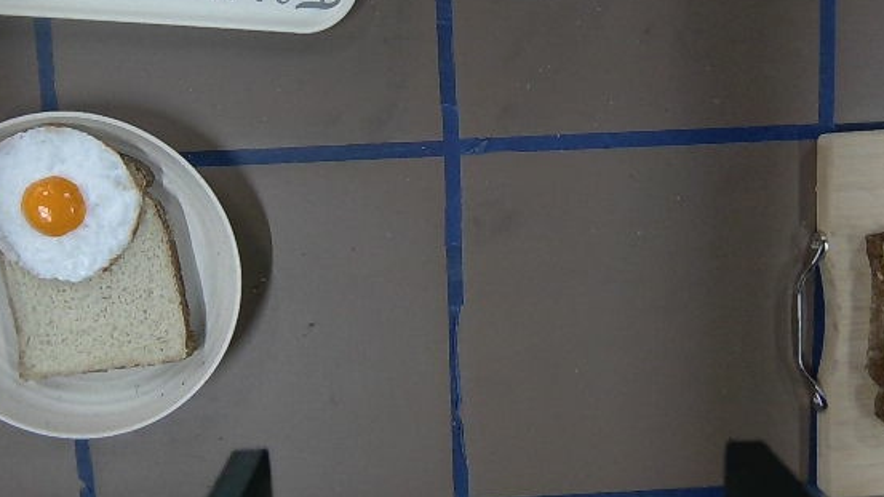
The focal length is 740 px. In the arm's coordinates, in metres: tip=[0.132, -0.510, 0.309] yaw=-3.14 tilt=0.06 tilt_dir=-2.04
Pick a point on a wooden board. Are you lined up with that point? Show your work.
Wooden board: pixel (880, 178)
Where the gripper would land: (445, 257)
Offset right in the picture ≈ 0.269 m
Offset up in the picture ≈ 0.045 m
Picture right, in the arm's axes = (cos(yaw), sin(yaw)) = (cos(-3.14), sin(-3.14)) = (-1.000, -0.002)
Picture up, in the arm's axes = (-sin(yaw), cos(yaw)) = (0.002, -1.000)
Move = offset right × picture right + offset up × picture up = 0.269 × (-1.000, -0.002) + 0.045 × (0.002, -1.000) = (-0.269, -0.046) m
Goal = tip + move = (0.132, -0.510) + (-0.269, -0.046) = (-0.137, -0.556) m
Distance to move = √((-0.269)² + (-0.046)²) = 0.273 m
Lined up (within 0.02 m)? 0.273 ≥ 0.02, so no
